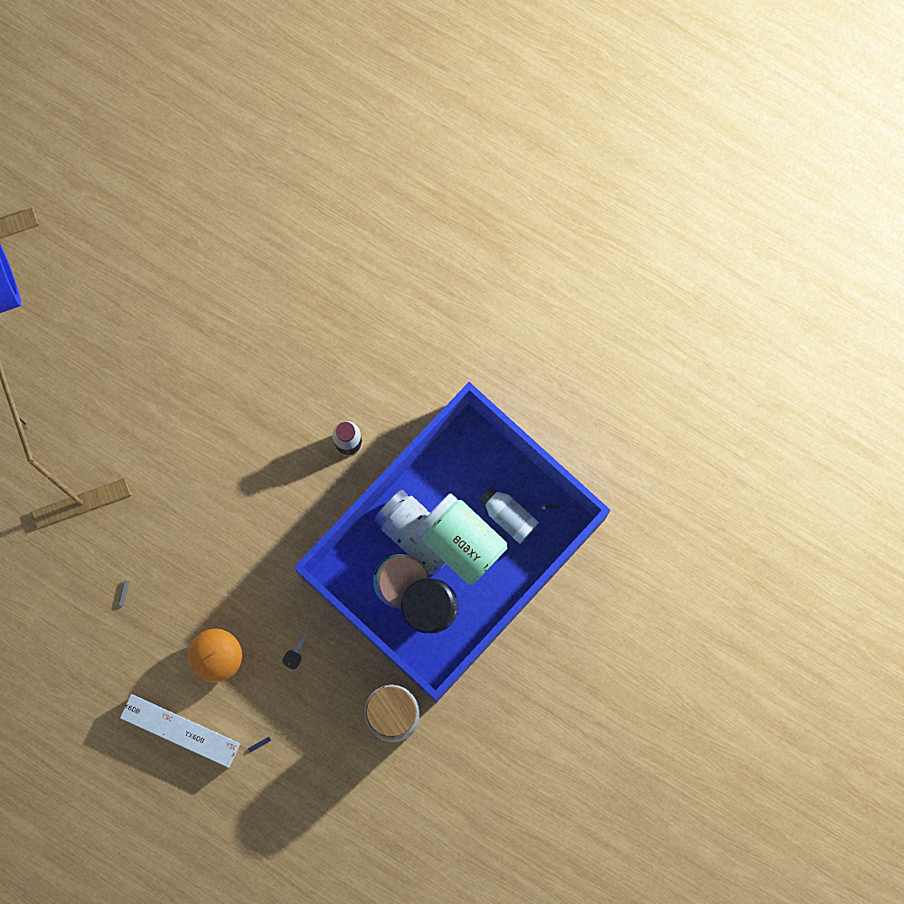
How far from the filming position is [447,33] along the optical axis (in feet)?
12.019

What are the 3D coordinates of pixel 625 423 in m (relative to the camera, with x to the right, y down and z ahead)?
(0.281, -0.046, 3.558)

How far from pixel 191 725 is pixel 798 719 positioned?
3.149 ft

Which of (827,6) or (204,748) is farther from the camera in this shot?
(827,6)

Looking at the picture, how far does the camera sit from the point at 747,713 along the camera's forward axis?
3483 millimetres

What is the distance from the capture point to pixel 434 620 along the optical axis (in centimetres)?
338.8

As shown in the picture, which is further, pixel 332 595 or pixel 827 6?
pixel 827 6

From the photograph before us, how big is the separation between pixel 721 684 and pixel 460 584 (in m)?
0.445

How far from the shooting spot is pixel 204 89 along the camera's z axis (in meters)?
3.646

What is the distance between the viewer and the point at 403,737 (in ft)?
11.013

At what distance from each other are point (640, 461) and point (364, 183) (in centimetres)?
64.6

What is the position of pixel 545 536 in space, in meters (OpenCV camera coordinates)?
(0.150, 0.136, 3.525)

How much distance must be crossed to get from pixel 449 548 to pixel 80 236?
0.821 metres

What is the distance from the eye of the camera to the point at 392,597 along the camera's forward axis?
342.9cm

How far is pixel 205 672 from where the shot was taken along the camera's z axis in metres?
3.424

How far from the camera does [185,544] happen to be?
352.3cm

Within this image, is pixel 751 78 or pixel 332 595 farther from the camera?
pixel 751 78
